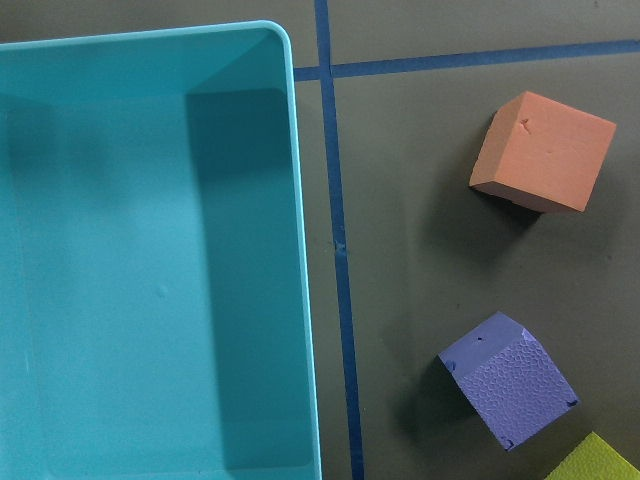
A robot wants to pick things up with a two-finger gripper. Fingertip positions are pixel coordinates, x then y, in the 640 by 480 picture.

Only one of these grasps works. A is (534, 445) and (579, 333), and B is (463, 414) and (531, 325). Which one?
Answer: B

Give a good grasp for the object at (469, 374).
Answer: [[455, 408], [548, 343]]

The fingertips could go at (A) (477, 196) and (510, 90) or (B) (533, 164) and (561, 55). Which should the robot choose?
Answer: A

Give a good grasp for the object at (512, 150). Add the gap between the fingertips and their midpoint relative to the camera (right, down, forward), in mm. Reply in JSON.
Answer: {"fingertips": [[498, 212], [546, 94]], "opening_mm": 89, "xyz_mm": [143, -63, 329]}

